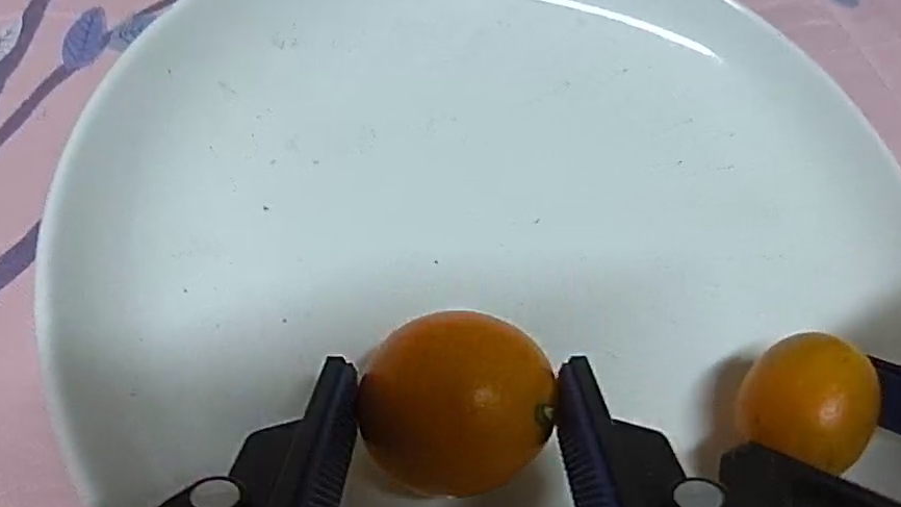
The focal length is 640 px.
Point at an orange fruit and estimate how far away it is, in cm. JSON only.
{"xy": [454, 390], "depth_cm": 10.8}
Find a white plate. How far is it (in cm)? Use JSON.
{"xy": [385, 123], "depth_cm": 18.9}
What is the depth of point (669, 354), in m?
0.16
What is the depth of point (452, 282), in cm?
16.6
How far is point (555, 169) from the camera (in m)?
0.19
